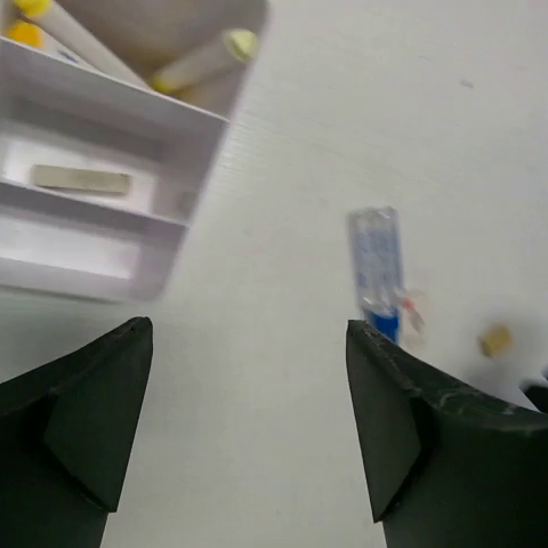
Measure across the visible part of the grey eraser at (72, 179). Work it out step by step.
Real span ≈ 5.7 cm
Endpoints: (30, 175), (130, 186)
Span in the image = sqrt((130 - 30)^2 + (186 - 175)^2) = 101 px
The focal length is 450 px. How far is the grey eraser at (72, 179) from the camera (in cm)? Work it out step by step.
Depth = focal length * real span / span in the image = 450 * 5.7 / 101 = 25.4 cm
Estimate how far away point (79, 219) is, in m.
0.285
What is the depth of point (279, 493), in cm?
39.3
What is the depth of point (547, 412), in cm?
38.6
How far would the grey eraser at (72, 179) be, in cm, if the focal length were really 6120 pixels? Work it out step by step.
Depth = focal length * real span / span in the image = 6120 * 5.7 / 101 = 345.4 cm
